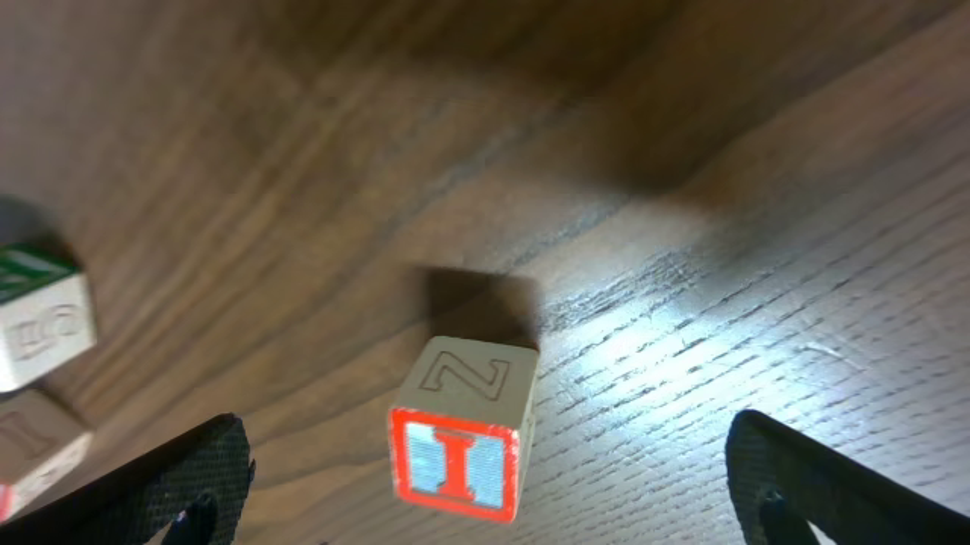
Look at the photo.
Which word, right or left, makes 'the cube near 46,439 is not to the ___ of the gripper' false from the camera's view?
a: left
b: right
a
Using clock directions with 12 straight ahead, is the cube near 46,439 nearer 9 o'clock or 3 o'clock for someone behind the camera facing the same way?
a: 3 o'clock
b: 9 o'clock
b
Suppose the lens is sharp at the distance of the cube near 46,439. Is the block near 463,421 blurry from being behind the focus or in front of the focus?
a: behind the focus
b: in front of the focus
b
